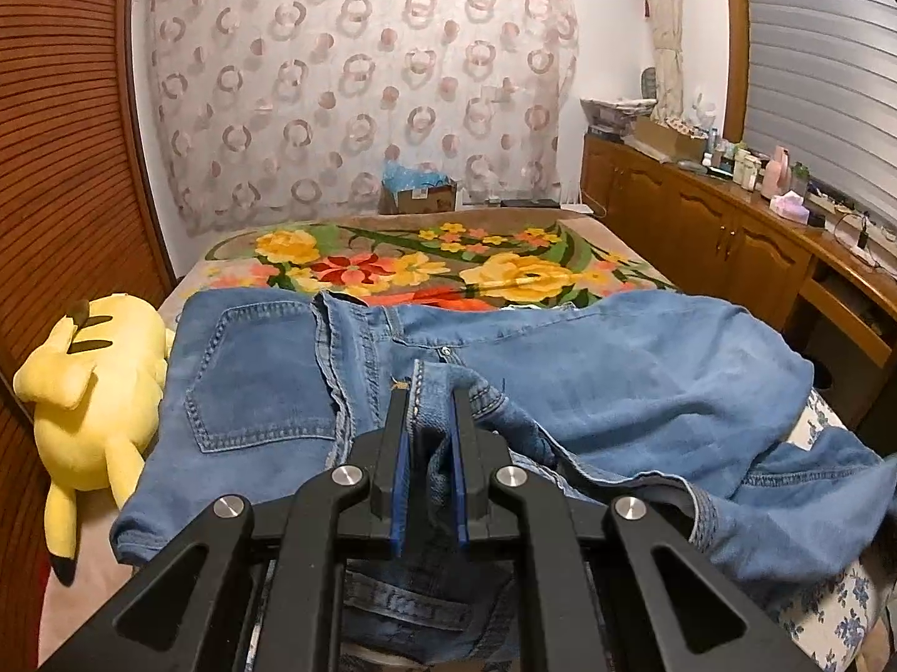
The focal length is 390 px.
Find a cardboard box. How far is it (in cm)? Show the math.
Location: (431, 199)
Endpoints: (379, 200), (455, 198)
Apparent size = √((455 − 379)² + (200 − 198)²) = 76 px
Actual size ≈ 37.9 cm
Distance = focal length × actual size / apparent size = 390 × 37.9 / 76 = 194.5 cm
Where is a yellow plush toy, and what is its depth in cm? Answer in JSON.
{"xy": [100, 380], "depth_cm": 39.5}
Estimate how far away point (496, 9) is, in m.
1.505
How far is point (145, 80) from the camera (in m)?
1.285
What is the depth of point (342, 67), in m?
1.568
